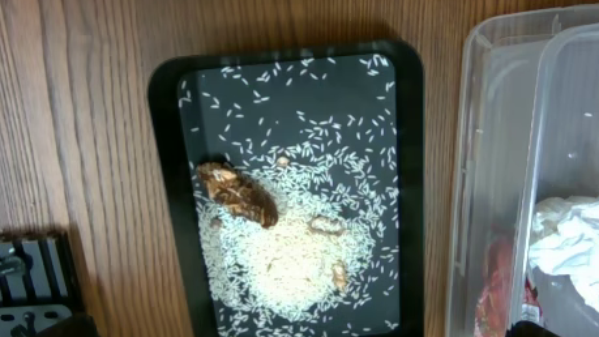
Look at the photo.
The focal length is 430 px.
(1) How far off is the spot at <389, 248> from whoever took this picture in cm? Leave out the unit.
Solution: 36.3
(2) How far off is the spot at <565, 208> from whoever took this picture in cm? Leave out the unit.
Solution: 32.1
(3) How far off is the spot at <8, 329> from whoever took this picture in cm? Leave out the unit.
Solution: 34.2
